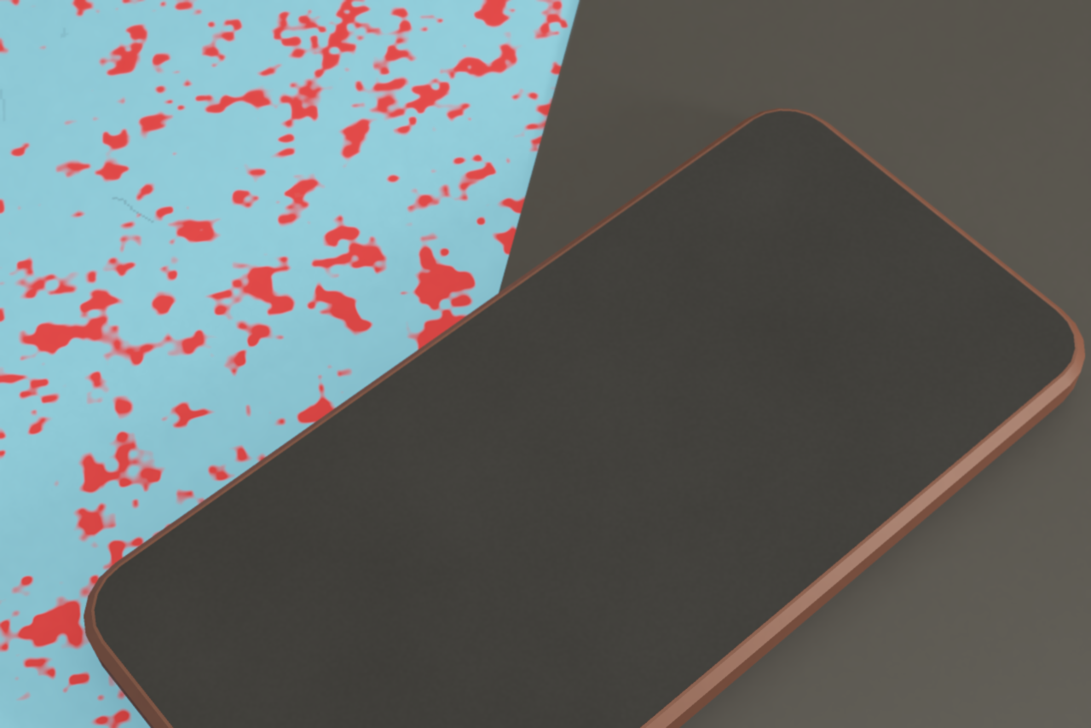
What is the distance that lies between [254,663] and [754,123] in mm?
131

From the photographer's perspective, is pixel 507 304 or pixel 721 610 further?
pixel 507 304

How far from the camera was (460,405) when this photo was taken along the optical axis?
0.961 feet

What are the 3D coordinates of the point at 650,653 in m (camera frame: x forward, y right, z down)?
(0.269, 0.016, 0.043)

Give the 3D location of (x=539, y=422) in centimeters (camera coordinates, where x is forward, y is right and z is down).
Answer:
(29.1, -0.1, 0.9)

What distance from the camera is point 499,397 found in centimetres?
29.3

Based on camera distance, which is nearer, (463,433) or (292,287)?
(463,433)

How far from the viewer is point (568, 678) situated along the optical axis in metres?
0.267

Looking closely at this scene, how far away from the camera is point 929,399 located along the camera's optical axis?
0.958 feet

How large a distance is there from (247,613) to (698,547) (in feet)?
0.226

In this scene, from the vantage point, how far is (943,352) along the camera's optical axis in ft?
0.974

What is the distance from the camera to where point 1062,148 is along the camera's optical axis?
1.084 feet

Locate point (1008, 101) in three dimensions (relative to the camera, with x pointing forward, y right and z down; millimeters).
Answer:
(337, 86, -49)

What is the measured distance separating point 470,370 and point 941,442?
3.00 inches

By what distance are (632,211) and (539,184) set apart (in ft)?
0.073

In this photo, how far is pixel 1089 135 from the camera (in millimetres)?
332

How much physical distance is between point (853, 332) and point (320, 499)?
0.091 meters

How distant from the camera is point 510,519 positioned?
11.07 inches

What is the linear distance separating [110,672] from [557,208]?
0.372 ft

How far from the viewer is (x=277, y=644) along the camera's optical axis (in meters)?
0.270

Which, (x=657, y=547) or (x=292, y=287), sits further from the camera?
(x=292, y=287)
